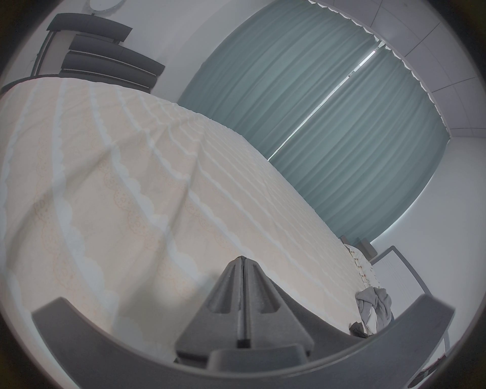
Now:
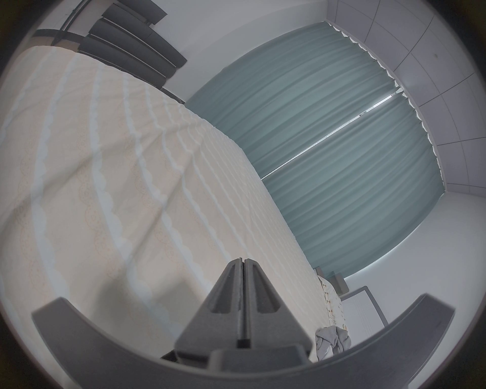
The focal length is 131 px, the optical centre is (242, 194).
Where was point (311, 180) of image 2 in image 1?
[317, 150]
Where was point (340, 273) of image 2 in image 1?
[365, 238]
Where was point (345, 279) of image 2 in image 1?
[371, 243]
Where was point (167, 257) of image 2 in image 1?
[202, 228]
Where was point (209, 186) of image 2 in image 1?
[223, 167]
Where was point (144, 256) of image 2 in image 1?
[181, 229]
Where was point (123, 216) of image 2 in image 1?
[153, 196]
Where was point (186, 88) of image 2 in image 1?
[172, 92]
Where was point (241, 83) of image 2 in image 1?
[224, 73]
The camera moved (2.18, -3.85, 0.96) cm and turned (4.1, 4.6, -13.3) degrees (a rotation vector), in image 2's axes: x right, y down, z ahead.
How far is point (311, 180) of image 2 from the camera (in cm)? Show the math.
Same point in image 1: (317, 150)
Lens distortion: too large to triangulate
Depth by eye: about 131.1 cm
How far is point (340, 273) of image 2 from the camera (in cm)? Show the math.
Same point in image 1: (365, 238)
Lens distortion: too large to triangulate
Depth by eye: about 131.2 cm
